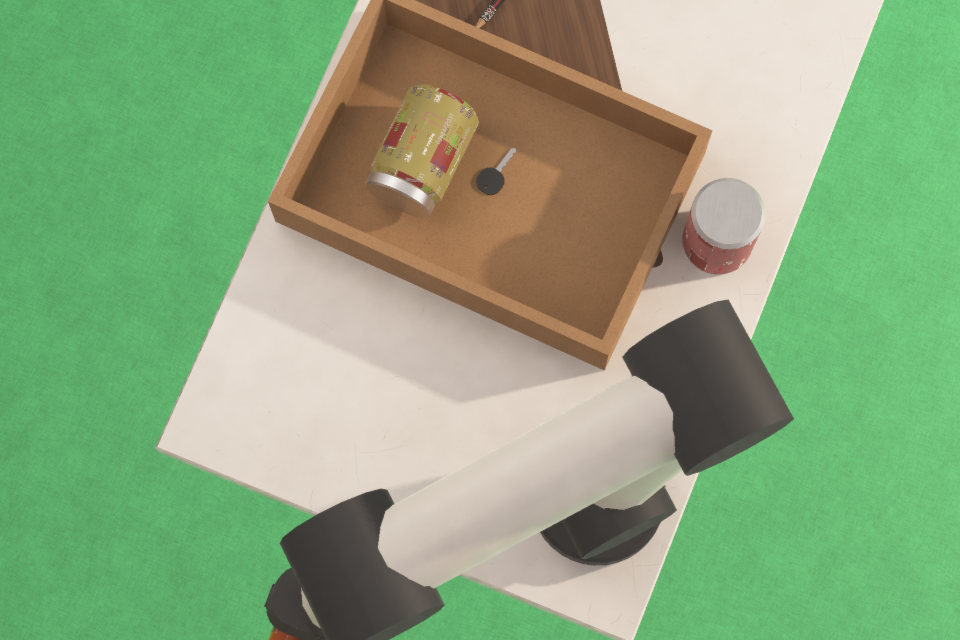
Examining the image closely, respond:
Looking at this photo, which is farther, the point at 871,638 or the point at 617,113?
the point at 871,638

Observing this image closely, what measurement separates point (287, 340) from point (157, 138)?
1020 millimetres

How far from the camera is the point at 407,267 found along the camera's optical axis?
2.10 m

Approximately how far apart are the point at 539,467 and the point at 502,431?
405 millimetres

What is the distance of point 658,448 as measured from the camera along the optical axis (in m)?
1.71

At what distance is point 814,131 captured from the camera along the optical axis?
2.19m

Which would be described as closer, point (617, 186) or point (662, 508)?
point (662, 508)

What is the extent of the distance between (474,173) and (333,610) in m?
0.61

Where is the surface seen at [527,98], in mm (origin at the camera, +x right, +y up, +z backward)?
(51, 236, -2203)

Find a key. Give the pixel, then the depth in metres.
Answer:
(493, 176), 2.180 metres

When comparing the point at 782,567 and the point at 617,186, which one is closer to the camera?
the point at 617,186

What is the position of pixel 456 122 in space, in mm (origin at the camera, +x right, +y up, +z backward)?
(-24, 203, -2121)

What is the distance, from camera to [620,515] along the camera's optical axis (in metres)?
1.94

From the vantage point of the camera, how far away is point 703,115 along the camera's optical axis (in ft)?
7.22

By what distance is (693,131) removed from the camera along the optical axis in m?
2.12

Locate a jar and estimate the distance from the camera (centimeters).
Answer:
(421, 150), 210.7 centimeters

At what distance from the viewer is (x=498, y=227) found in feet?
7.12

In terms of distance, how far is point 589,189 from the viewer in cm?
217.9

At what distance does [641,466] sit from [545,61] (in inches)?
22.54
